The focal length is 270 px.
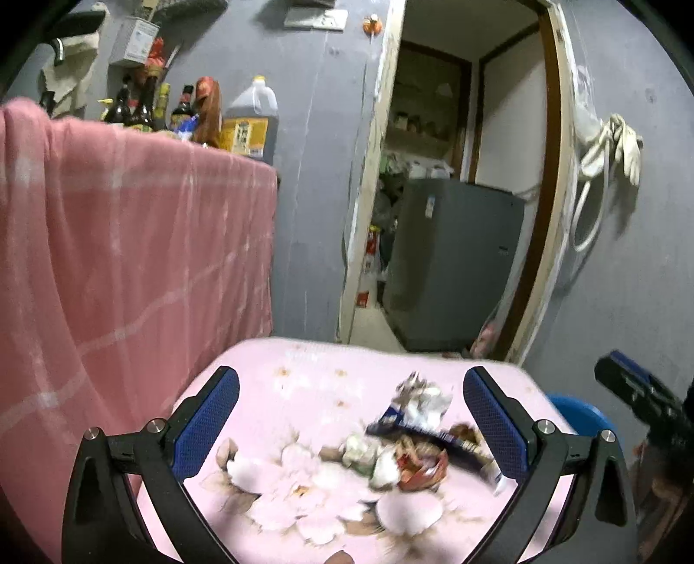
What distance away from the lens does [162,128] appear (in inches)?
17.28

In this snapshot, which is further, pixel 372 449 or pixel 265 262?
pixel 265 262

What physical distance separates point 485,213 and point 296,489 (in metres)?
1.217

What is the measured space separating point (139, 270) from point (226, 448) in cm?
15.6

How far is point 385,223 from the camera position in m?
1.663

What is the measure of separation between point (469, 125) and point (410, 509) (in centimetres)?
217.8

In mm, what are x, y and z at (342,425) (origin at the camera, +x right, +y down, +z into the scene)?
(-5, 127, 233)

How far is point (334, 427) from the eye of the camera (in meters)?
0.229

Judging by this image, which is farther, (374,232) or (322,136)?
(374,232)

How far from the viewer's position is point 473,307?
1216mm

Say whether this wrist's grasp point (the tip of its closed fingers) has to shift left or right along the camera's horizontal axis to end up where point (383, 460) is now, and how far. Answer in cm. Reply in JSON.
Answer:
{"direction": "right", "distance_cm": 2.7}

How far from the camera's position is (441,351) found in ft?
4.295

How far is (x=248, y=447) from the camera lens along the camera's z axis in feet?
0.592

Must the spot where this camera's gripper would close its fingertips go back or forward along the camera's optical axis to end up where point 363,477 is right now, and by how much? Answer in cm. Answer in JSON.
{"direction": "forward", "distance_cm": 4.5}

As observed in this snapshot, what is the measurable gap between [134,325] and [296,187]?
22.06 inches

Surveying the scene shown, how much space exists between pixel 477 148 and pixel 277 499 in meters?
2.083

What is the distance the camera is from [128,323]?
5.71 inches

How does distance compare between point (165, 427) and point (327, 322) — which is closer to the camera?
point (165, 427)

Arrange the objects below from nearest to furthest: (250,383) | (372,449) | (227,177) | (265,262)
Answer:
(372,449) → (250,383) → (227,177) → (265,262)

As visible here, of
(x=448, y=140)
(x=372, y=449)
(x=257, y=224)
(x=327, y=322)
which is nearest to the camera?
(x=372, y=449)

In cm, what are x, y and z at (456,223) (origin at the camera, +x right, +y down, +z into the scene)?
(46.5, -29.8, 105.1)

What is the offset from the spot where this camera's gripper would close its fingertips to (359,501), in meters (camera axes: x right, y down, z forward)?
(0.008, 0.119, 0.021)

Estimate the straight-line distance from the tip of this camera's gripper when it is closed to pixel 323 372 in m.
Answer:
0.179

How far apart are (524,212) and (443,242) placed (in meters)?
0.512

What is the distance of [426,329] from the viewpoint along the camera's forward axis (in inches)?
49.03

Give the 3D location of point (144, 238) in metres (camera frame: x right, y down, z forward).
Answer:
(-0.151, -0.040, 0.151)

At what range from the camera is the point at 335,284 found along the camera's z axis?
0.740 metres
